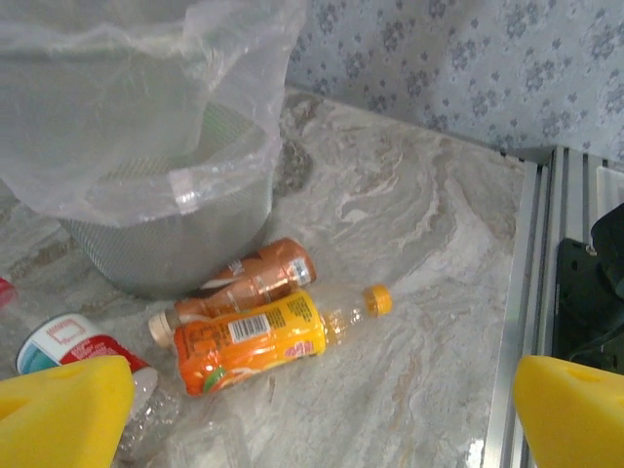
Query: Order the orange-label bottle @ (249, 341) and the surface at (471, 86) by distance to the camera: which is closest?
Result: orange-label bottle @ (249, 341)
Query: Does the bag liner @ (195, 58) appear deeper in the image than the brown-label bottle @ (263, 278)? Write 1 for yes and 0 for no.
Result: 0
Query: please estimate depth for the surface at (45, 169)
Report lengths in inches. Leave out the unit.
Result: 8.3
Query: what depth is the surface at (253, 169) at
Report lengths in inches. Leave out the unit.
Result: 11.6
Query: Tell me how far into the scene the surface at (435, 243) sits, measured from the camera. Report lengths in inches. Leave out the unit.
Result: 18.8
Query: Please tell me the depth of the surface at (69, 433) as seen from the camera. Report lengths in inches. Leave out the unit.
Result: 2.9
